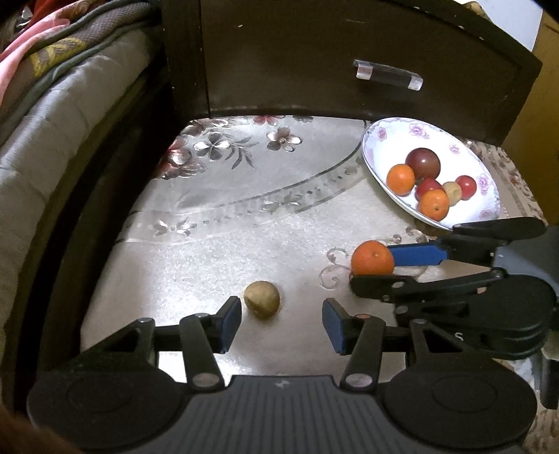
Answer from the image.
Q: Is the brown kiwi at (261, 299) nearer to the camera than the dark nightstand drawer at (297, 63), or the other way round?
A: The brown kiwi.
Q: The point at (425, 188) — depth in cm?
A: 22.4 cm.
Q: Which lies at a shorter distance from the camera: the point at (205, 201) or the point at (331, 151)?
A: The point at (205, 201).
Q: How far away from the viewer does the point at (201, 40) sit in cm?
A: 22.0 cm.
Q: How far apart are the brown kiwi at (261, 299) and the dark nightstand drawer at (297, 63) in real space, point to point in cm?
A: 26.6 cm.
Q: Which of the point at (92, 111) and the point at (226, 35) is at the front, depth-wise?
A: The point at (92, 111).
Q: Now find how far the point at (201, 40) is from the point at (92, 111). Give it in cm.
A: 15.4 cm.
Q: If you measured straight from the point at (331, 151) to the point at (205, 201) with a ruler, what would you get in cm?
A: 15.4 cm.
